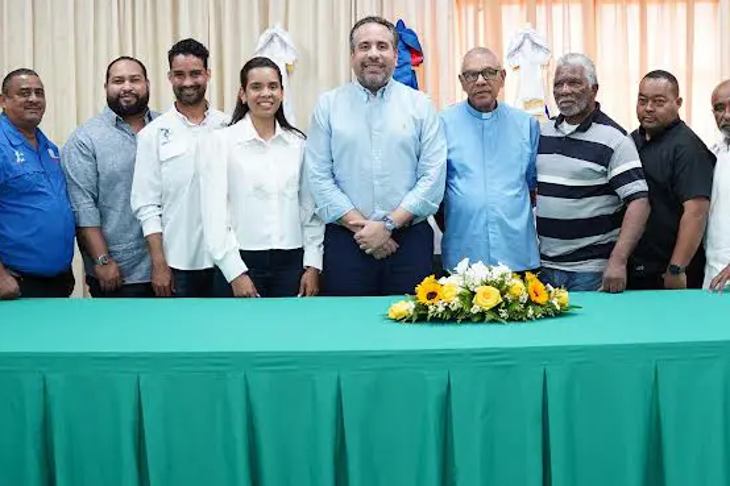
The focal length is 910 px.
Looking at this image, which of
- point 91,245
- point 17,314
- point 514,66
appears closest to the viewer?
point 17,314

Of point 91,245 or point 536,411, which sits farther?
point 91,245

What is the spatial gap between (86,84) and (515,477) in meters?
4.05

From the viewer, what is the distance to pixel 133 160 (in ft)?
12.1

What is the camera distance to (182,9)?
214 inches

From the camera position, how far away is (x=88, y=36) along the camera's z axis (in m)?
5.47

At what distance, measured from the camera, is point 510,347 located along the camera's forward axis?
2289 millimetres

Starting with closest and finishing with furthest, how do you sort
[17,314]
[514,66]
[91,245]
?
[17,314] → [91,245] → [514,66]

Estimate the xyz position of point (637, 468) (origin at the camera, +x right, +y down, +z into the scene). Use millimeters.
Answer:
(695, 575, 2308)

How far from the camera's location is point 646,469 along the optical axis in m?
2.34

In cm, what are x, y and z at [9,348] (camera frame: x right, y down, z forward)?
(-91, 27, 247)

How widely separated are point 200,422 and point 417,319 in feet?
2.13

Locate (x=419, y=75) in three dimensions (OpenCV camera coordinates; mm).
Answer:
(323, -988, 5319)

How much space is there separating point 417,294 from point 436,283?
0.07 metres

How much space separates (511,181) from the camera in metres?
3.27

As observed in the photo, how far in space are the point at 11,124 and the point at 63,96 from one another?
7.37 ft

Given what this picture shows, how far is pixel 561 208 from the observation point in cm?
321

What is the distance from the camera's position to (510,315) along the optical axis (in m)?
2.58

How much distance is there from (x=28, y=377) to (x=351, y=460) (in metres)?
0.85

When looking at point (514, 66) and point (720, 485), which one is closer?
point (720, 485)

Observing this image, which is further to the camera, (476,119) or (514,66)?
(514,66)

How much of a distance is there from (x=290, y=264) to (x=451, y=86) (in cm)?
234

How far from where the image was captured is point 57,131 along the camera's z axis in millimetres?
5546
